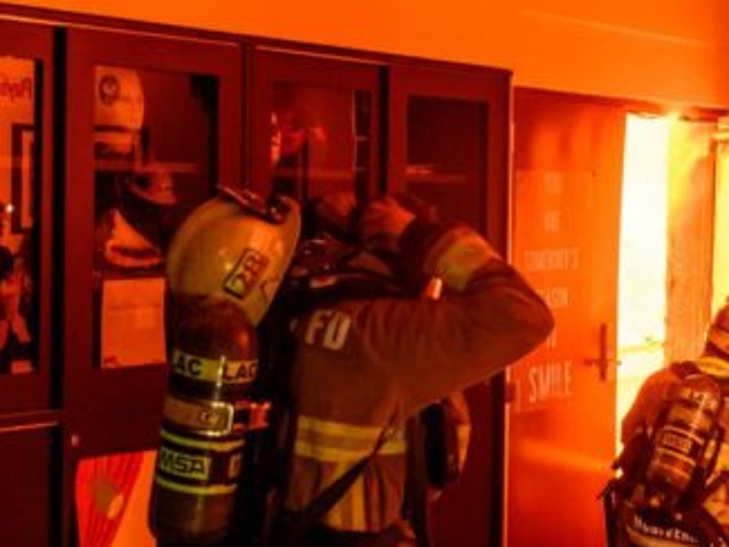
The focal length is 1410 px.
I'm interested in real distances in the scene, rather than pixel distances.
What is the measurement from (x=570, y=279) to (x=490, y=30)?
169 centimetres

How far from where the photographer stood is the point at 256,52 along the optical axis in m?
4.48

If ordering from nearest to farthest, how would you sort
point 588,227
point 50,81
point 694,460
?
point 50,81
point 694,460
point 588,227

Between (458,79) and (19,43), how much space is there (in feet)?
6.04

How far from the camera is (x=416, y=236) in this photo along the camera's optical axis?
333 centimetres

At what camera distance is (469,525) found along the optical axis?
5322 mm

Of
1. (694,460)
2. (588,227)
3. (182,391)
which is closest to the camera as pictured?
(182,391)

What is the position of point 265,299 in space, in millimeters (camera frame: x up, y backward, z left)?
(-55, -3122, 210)

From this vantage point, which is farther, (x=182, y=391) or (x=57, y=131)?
(x=57, y=131)

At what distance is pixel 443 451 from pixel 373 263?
515 millimetres

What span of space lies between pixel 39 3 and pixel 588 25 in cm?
351

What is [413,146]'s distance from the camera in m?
5.27

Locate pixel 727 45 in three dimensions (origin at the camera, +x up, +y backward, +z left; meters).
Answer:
(1.30, -7.80, -2.07)

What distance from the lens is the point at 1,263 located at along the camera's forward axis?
403 centimetres

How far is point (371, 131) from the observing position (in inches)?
193

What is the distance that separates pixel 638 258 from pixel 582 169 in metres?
1.07

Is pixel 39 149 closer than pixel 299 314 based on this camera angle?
No

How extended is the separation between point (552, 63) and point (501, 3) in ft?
3.82

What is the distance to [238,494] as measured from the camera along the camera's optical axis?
3.15m

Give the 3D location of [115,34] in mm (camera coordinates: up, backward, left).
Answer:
(684, -4098, 701)

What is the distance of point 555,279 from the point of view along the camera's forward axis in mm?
6623

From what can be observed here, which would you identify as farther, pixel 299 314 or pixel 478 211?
pixel 478 211

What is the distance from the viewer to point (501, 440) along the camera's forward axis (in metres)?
5.47
